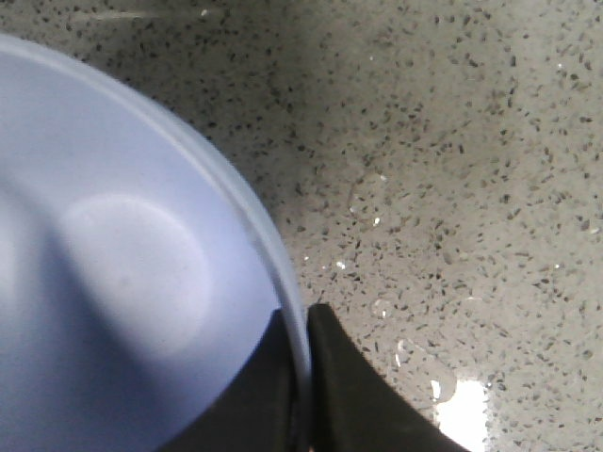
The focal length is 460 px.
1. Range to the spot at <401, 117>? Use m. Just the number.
0.163
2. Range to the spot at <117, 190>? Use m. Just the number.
0.140
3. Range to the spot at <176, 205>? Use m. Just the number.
0.138
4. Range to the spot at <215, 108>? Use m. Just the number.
0.167
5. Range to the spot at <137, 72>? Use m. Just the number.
0.168
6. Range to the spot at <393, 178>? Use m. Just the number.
0.165
